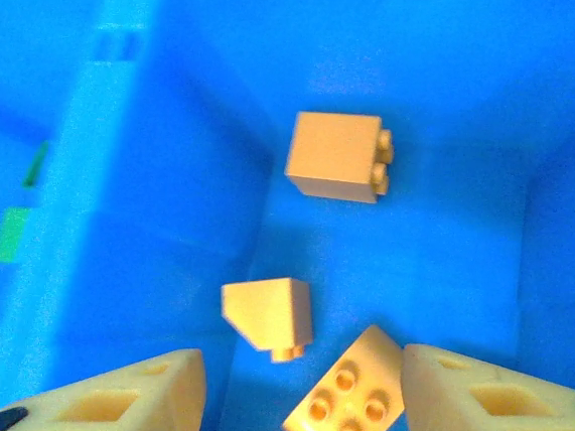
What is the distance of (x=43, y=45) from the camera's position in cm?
18.0

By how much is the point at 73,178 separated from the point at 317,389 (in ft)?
0.399

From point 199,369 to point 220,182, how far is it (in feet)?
0.302

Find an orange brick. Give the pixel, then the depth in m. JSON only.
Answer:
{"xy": [349, 402], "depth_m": 0.158}

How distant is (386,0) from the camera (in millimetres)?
108

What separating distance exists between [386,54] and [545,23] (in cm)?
4.6

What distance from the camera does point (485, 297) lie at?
16.8 cm

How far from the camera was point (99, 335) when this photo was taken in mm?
117

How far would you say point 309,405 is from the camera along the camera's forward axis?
16.0 cm

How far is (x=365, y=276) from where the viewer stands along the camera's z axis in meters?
0.187

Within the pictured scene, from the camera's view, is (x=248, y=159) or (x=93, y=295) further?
(x=248, y=159)

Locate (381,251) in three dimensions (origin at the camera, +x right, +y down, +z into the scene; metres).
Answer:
(0.045, 0.017, 0.187)

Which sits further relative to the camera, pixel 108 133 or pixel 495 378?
pixel 108 133

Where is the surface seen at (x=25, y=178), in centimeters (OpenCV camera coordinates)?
(-16.5, -2.3, 25.0)

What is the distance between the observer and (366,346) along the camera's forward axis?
0.164 meters

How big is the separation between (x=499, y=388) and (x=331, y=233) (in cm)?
13.1

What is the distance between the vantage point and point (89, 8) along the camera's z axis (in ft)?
0.475

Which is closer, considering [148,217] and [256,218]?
[148,217]
